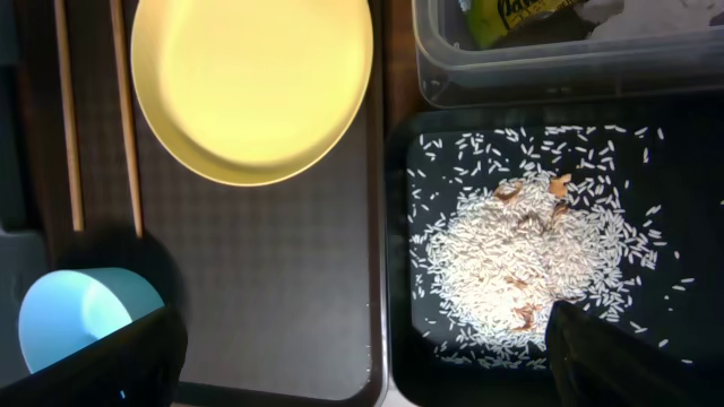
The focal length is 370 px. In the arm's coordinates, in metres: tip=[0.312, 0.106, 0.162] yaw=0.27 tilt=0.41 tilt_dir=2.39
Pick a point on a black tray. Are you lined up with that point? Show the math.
Black tray: at (680, 182)
Spot straight below the gripper: (414, 232)
Gap right in the picture ≈ 0.160 m
Gap up in the picture ≈ 0.038 m
Picture right, in the arm's axes = (cos(yaw), sin(yaw)) = (cos(0.27), sin(0.27)) = (0.964, 0.267)
Picture up, in the arm's axes = (-sin(yaw), cos(yaw)) = (-0.267, 0.964)
Move = gap right · picture right + gap up · picture up = 0.160 · (0.964, 0.267) + 0.038 · (-0.267, 0.964) = (0.144, 0.079) m
Goal = tip + move = (0.312, 0.106) + (0.144, 0.079) = (0.456, 0.185) m
Length of the move = √(0.144² + 0.079²) = 0.164 m
Lined up (within 0.02 m)? 0.164 ≥ 0.02, so no
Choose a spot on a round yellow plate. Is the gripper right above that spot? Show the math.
Round yellow plate: at (250, 68)
Spot straight below the gripper: (414, 232)
Gap right in the picture ≈ -0.123 m
Gap up in the picture ≈ 0.120 m
Picture right, in the arm's axes = (cos(yaw), sin(yaw)) = (cos(0.27), sin(0.27)) = (0.964, 0.267)
Picture up, in the arm's axes = (-sin(yaw), cos(yaw)) = (-0.267, 0.964)
Move = gap right · picture right + gap up · picture up = -0.123 · (0.964, 0.267) + 0.120 · (-0.267, 0.964) = (-0.151, 0.083) m
Goal = tip + move = (0.312, 0.106) + (-0.151, 0.083) = (0.161, 0.189) m
Length of the move = √((-0.151)² + 0.083²) = 0.172 m
Lined up (within 0.02 m)? 0.172 ≥ 0.02, so no
